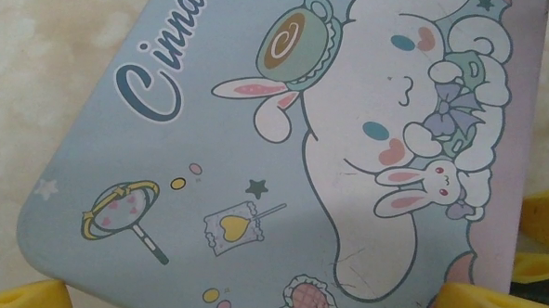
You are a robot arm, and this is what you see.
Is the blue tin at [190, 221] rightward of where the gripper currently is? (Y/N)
N
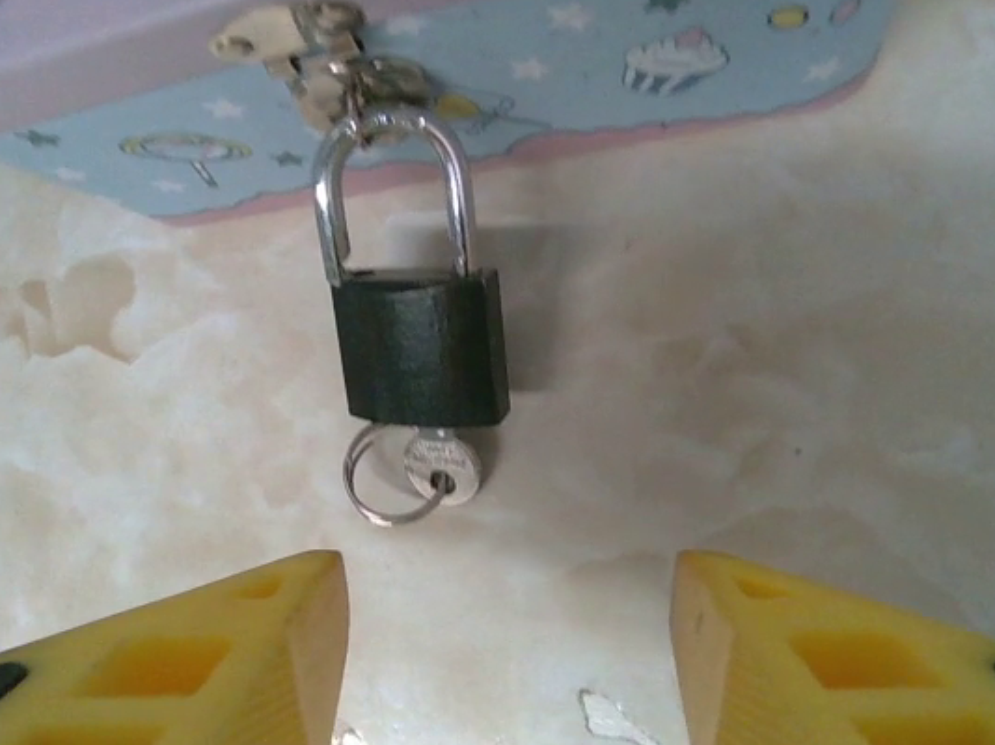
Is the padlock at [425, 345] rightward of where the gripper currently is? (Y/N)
N
